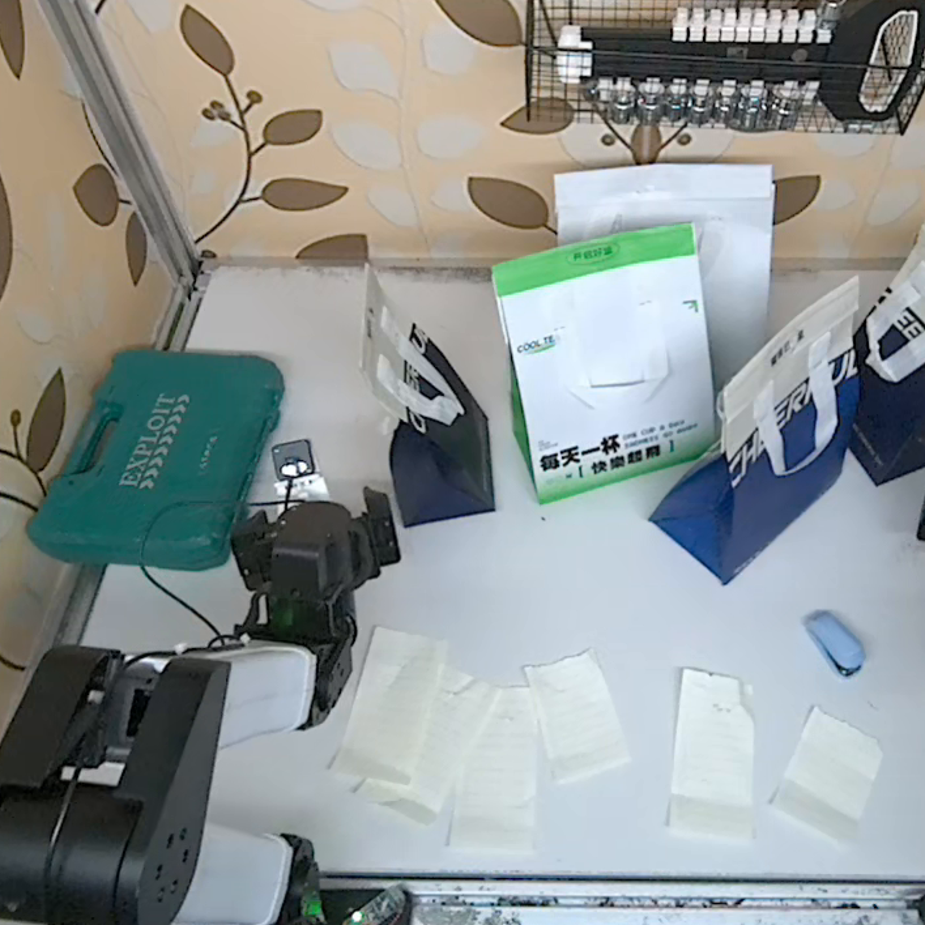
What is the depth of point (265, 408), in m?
1.046
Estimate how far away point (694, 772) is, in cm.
84.1
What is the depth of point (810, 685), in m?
0.890
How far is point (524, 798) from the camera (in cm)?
82.9
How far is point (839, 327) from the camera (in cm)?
87.6
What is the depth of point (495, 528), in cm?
101.2
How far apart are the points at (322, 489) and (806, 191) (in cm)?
69.3
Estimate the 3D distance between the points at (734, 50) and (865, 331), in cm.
31.5
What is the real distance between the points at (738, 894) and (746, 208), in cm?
63.2
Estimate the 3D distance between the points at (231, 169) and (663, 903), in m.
0.916
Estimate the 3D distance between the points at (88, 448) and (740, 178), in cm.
74.6
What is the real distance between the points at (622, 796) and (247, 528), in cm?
40.2
